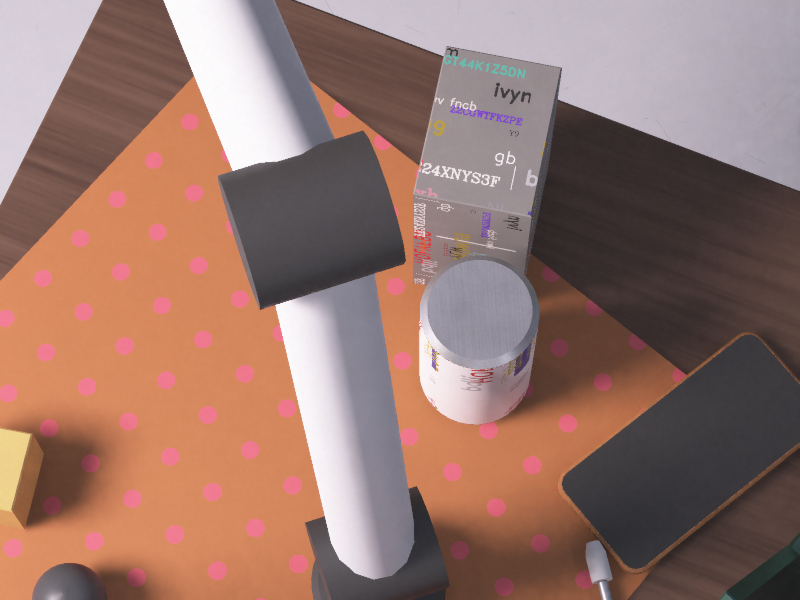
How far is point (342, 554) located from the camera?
1.27 m

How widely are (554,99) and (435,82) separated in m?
0.18

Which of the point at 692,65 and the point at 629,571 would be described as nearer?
the point at 629,571

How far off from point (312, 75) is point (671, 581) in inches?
15.14

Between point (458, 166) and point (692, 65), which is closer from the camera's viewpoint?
point (458, 166)

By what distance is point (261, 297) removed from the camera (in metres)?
0.99

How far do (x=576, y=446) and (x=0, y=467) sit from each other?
336 mm

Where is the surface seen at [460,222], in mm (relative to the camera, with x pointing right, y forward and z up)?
(34, 1347, 43)

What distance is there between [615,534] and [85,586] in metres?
0.31

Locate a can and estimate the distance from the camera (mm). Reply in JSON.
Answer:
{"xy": [477, 339], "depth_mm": 1325}

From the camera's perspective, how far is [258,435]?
4.707ft

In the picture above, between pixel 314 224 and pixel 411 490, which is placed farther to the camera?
pixel 411 490

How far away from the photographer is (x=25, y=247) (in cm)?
147.5

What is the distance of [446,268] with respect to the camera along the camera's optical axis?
1340 millimetres

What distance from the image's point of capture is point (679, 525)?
140.8 centimetres

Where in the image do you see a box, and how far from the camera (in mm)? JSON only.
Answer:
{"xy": [483, 161], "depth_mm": 1327}

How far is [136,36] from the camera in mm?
1519

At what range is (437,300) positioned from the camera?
133.2 cm

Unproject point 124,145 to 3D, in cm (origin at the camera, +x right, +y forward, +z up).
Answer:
(-17.0, 149.6, 9.5)
